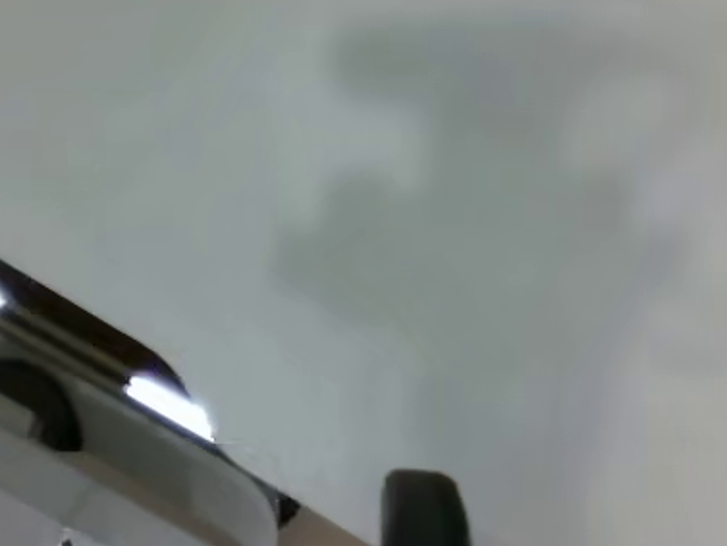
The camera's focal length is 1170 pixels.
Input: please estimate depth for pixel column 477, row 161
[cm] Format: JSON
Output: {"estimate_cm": 50.5}
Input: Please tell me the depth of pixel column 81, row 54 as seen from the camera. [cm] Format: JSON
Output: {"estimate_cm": 49.5}
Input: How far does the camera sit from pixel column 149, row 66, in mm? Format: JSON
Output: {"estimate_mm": 497}
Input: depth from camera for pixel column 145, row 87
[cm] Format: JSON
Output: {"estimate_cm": 49.8}
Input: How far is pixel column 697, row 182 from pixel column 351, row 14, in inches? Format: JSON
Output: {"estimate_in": 6.4}
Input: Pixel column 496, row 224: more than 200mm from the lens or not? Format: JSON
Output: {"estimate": true}
